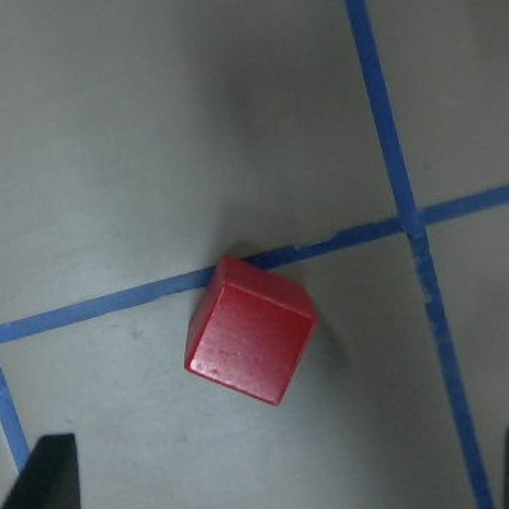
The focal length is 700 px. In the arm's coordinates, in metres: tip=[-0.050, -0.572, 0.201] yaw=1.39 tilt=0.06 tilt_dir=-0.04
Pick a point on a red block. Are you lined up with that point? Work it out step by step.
Red block: at (252, 323)
Where the gripper would land: (253, 240)
Offset right in the picture ≈ -0.002 m
Offset up in the picture ≈ -0.027 m
Picture right, in the arm's axes = (cos(yaw), sin(yaw)) = (cos(1.39), sin(1.39)) = (0.180, 0.984)
Picture up, in the arm's axes = (-sin(yaw), cos(yaw)) = (-0.984, 0.180)
Move = offset right × picture right + offset up × picture up = -0.002 × (0.180, 0.984) + (-0.027) × (-0.984, 0.180) = (0.026, -0.007) m
Target = tip + move = (-0.050, -0.572) + (0.026, -0.007) = (-0.024, -0.579) m
Length of the move = √(0.026² + (-0.007)²) = 0.027 m
Lined up (within 0.02 m)? 0.027 ≥ 0.02, so no
